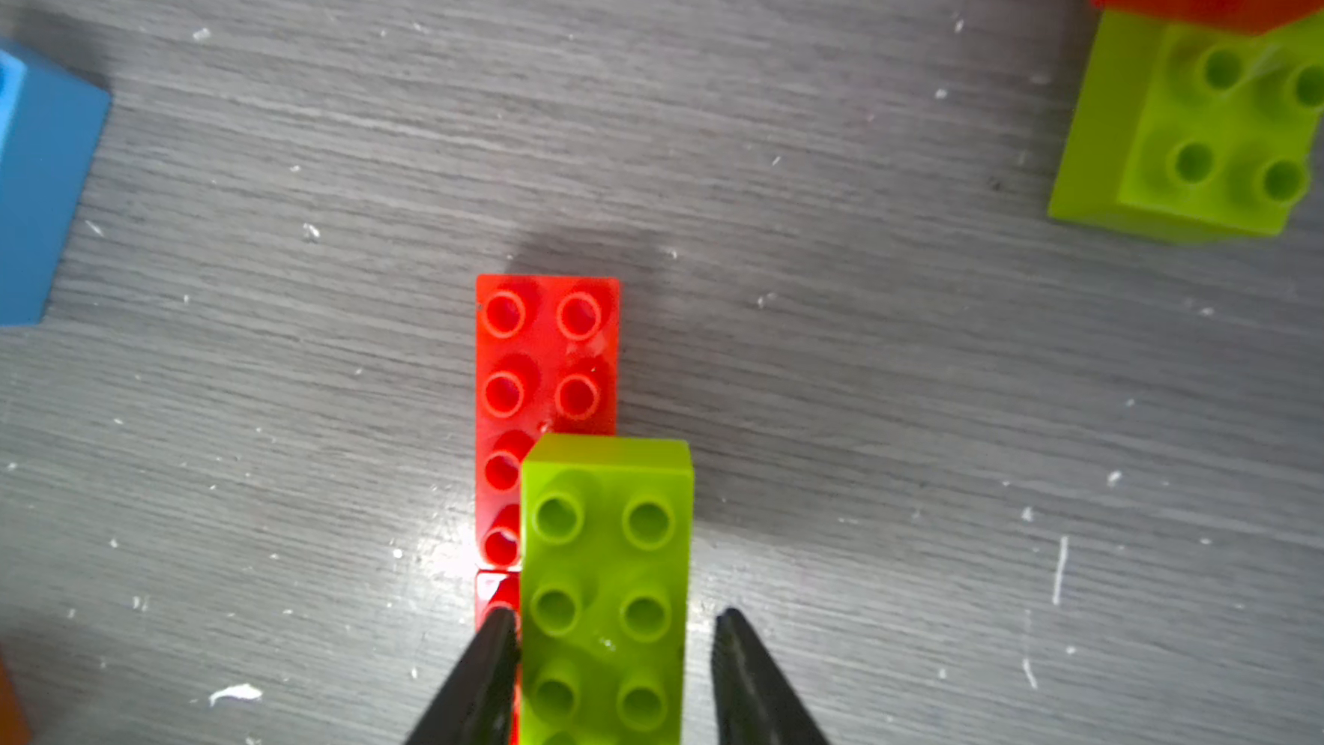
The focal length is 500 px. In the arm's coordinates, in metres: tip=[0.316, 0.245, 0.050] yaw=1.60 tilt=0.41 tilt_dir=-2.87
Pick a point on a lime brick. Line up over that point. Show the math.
Lime brick: at (604, 592)
Where the gripper would land: (627, 631)
Offset right in the picture ≈ -0.003 m
Offset up in the picture ≈ 0.015 m
Picture right, in the arm's axes = (cos(yaw), sin(yaw)) = (cos(1.60), sin(1.60)) = (-0.029, 1.000)
Picture up, in the arm's axes = (-sin(yaw), cos(yaw)) = (-1.000, -0.029)
Move = offset right · picture right + offset up · picture up = -0.003 · (-0.029, 1.000) + 0.015 · (-1.000, -0.029) = (-0.015, -0.003) m
Target = tip + move = (0.316, 0.245) + (-0.015, -0.003) = (0.301, 0.242) m
Distance to move = √((-0.015)² + (-0.003)²) = 0.015 m
Already lined up (within 0.02 m)? 0.015 < 0.02, so yes
